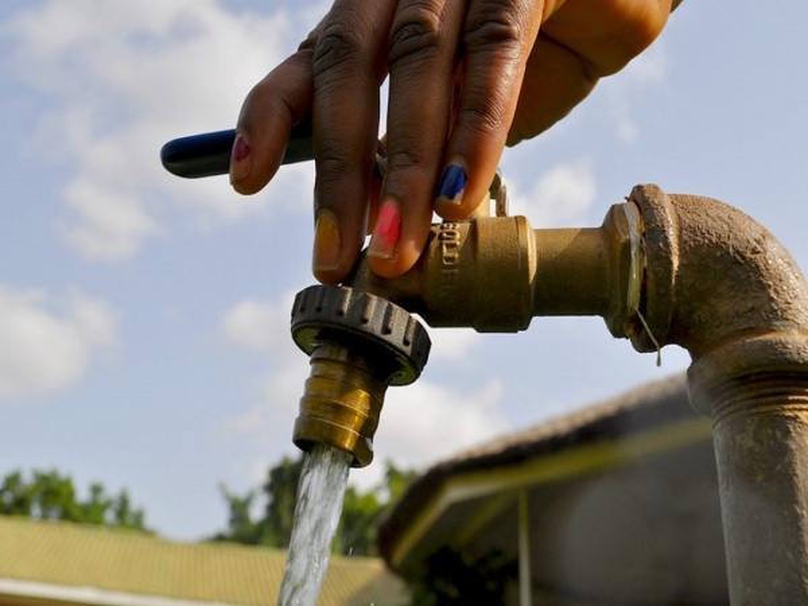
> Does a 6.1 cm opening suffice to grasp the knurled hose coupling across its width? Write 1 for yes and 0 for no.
1
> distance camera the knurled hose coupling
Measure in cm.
47.2 cm
